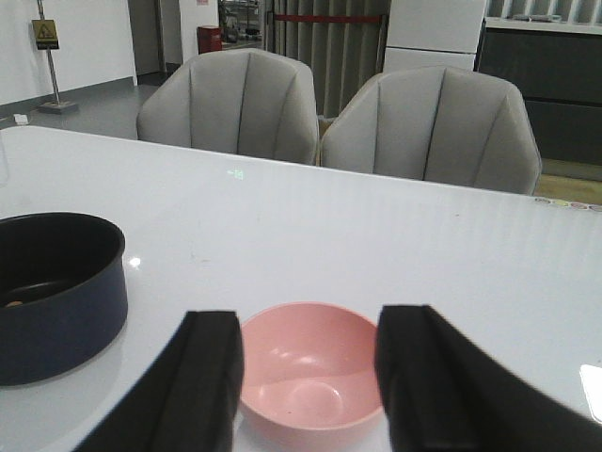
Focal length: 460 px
**From the spot at pixel <66, 207>, how far is the spot at pixel <293, 285>?
(1) 19.3cm (2) 40.0cm**
2

**how far apart the spot at pixel <176, 300> and the spot at pixel <264, 274>
(1) 11.1cm (2) 23.7cm**
1

**Depth to the spot at pixel <66, 207>, please.
(1) 71.3cm (2) 152.3cm**
1

**How far does the spot at pixel <293, 285> lie from the point of view of this shot?
(1) 29.0cm (2) 54.8cm (3) 103.5cm (4) 195.4cm**
2

**What is the distance between the camera and the spot at pixel <176, 300>?
(1) 30.6cm (2) 51.2cm**
2

**Could you work out the distance between the spot at pixel <553, 282> and the spot at pixel <110, 179>?
(1) 71.3cm (2) 141.2cm**
1

